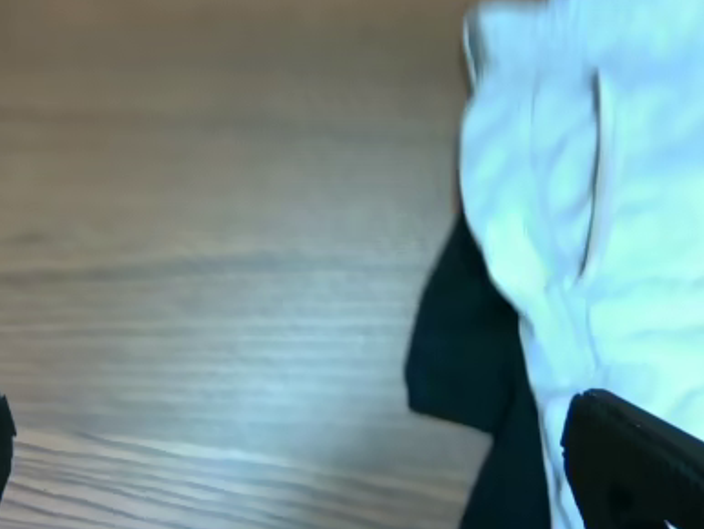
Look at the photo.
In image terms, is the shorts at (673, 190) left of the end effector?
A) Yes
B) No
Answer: B
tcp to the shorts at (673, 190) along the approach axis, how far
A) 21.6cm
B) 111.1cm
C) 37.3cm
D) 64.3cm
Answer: A
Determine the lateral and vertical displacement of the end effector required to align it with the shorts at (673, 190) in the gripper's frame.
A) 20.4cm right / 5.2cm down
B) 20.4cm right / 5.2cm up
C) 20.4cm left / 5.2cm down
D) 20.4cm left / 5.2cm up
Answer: A
